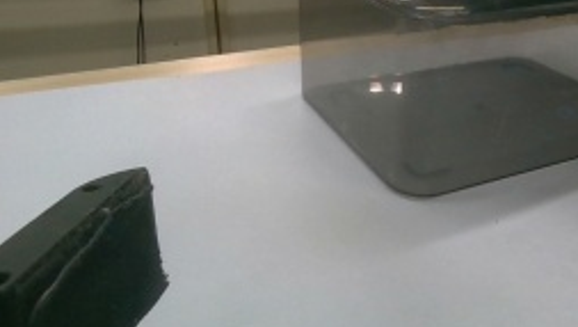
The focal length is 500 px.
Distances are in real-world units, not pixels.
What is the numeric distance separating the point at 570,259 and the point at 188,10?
139.7 centimetres

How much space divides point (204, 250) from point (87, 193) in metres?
0.154

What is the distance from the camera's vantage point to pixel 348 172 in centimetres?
28.4

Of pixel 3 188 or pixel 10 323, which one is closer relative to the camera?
pixel 10 323

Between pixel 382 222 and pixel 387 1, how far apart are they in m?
0.106

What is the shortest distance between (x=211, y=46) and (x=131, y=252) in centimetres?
151.9

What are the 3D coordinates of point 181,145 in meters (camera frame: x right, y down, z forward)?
(-0.066, -0.011, 0.317)

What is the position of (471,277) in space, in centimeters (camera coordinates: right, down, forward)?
(8.0, 5.0, 21.0)

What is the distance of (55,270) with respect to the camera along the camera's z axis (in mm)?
67

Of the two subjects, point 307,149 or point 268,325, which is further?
point 307,149

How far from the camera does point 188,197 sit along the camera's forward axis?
26.9cm

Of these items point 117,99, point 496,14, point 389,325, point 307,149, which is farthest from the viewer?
point 117,99

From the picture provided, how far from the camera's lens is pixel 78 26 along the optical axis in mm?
1370

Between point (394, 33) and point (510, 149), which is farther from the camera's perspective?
point (510, 149)

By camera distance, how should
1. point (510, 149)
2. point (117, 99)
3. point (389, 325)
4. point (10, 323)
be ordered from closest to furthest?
point (10, 323), point (389, 325), point (510, 149), point (117, 99)

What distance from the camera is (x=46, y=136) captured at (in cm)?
33.1

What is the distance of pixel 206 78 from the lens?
40.6 cm

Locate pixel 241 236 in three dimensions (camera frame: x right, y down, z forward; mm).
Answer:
(-22, 35, 240)

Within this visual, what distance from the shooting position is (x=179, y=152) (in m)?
0.310

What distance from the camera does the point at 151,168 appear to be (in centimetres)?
29.6

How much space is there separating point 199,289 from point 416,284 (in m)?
0.092

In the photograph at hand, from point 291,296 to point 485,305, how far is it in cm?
8.0

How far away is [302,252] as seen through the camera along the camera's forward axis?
0.749 ft
